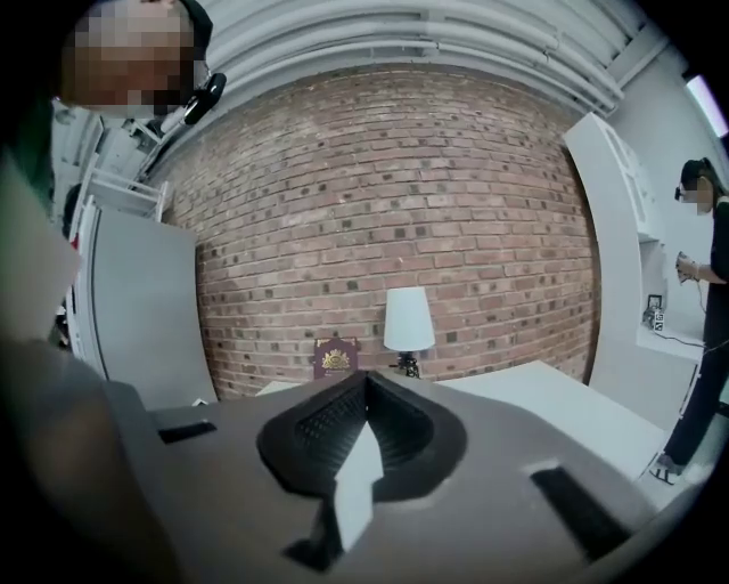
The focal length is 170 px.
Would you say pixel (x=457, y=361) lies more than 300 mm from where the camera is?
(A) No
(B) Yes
B

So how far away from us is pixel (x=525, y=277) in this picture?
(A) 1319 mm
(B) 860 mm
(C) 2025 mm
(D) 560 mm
D

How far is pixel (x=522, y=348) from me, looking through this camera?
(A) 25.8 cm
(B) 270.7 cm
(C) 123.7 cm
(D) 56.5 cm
D

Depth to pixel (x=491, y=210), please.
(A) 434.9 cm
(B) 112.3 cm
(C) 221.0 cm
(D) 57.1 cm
D

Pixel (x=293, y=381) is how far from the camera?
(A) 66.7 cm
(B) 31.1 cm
A

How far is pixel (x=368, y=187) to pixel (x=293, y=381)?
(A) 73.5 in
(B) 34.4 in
B

